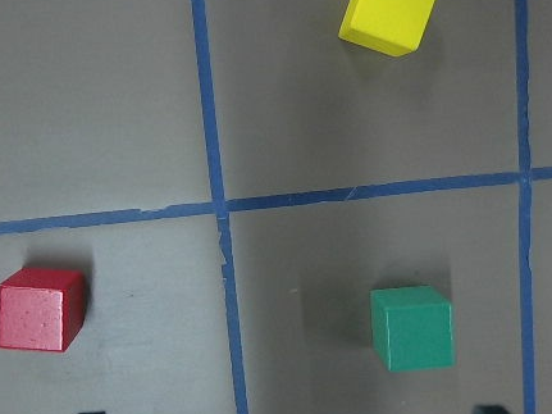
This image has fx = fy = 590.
Q1. How much distance separates the camera from the surface at column 419, row 241 in m? No need to be exact. Reply in plain English.
A1. 0.48 metres from the camera.

Q2. Give me the range from the camera to the surface at column 425, row 51. Use m. No need to be exact. Reply in plain English.
A2. Its depth is about 0.46 metres.

Q3. If I'm looking through this camera, how far away is the surface at column 179, row 155 in m? No need to be exact. Reply in plain English.
A3. Roughly 0.46 metres.

Q4. Say the depth of the surface at column 479, row 363. Use m. No need to be exact. Reply in plain English.
A4. About 0.50 metres.

Q5. Report the depth value at the surface at column 208, row 205. Use m. No need to be exact. Reply in plain English.
A5. I'd estimate 0.46 metres.

Q6. What's the depth to the surface at column 506, row 212 in m? No need to be exact. Reply in plain English.
A6. Approximately 0.48 metres.

Q7. Judging from the image, how far is the surface at column 208, row 205 from the surface at column 506, row 212 in m? No need to be exact. Reply in plain English.
A7. Approximately 0.24 metres.

